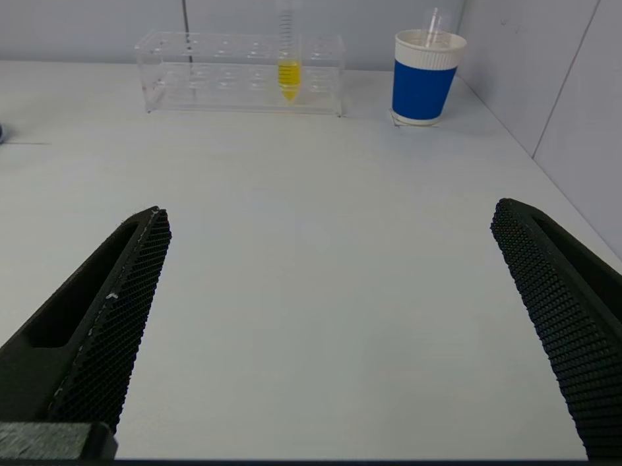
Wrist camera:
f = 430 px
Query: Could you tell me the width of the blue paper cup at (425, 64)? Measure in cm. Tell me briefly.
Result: The blue paper cup at (425, 64) is roughly 6.3 cm across.
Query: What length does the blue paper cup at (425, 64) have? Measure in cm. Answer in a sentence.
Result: Lengthwise, the blue paper cup at (425, 64) comes in at around 8.9 cm.
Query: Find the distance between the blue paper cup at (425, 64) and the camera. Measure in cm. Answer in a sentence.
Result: The picture puts the blue paper cup at (425, 64) at a depth of 45.3 cm.
